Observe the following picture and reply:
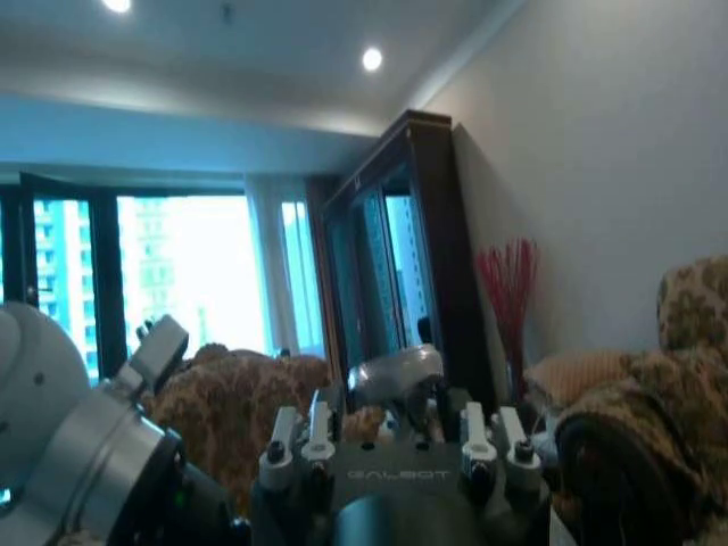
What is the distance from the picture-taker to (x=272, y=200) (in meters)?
4.004

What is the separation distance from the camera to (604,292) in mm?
1911

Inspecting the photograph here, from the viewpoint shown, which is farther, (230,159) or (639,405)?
(230,159)

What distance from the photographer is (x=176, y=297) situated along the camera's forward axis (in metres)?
3.444

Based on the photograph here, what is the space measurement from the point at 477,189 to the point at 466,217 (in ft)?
0.574

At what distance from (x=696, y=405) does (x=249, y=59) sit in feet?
8.900

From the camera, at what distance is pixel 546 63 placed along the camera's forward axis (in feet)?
6.997

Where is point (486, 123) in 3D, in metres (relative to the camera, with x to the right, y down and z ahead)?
(0.818, -0.807, 2.537)

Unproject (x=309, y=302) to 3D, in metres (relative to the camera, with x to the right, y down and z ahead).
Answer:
(-0.625, 0.181, 4.038)

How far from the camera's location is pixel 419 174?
100.59 inches

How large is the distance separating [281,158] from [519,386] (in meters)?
2.430

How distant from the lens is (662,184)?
5.500ft

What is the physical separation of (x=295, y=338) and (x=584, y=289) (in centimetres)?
275.6

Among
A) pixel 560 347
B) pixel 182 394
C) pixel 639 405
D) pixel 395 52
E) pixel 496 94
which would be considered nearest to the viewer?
pixel 639 405

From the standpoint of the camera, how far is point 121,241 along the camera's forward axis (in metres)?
3.265

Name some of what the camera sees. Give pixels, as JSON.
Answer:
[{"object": "silvery wrapper", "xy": [395, 373]}]

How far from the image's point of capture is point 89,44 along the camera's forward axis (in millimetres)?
2157

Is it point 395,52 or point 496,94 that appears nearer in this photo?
point 496,94
